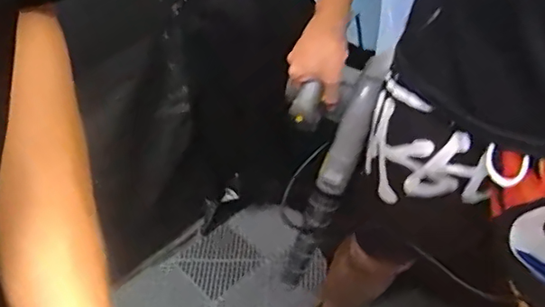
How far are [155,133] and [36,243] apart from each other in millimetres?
1057

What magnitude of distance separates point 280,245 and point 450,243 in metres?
0.820

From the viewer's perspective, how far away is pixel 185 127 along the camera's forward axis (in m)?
1.338

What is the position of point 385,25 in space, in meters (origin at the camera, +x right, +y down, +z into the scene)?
(0.190, -0.214, 0.917)

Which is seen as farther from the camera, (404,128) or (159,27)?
(159,27)

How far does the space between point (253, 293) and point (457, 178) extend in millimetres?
887

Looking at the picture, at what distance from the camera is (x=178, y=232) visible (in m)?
1.663

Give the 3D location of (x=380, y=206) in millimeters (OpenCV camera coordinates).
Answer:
(155, 76, 787)

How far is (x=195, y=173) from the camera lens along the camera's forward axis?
5.448 ft

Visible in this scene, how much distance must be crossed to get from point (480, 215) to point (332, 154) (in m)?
0.236

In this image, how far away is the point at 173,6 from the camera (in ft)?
3.895

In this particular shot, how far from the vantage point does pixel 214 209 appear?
1645mm

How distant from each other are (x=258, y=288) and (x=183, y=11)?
0.730 meters

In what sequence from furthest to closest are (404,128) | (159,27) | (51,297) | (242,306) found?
(242,306) → (159,27) → (404,128) → (51,297)

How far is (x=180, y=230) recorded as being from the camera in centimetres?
166.4

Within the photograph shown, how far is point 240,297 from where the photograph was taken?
4.750ft

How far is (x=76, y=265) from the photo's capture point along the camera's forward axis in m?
0.312

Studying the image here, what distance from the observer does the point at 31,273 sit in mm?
308

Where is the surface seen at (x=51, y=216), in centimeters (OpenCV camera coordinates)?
(-12.5, 3.6, 31.1)

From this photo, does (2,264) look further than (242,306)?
No

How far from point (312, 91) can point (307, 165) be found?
0.163m

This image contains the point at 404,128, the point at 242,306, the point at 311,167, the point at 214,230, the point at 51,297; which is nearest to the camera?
the point at 51,297

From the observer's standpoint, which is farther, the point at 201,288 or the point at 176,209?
the point at 176,209
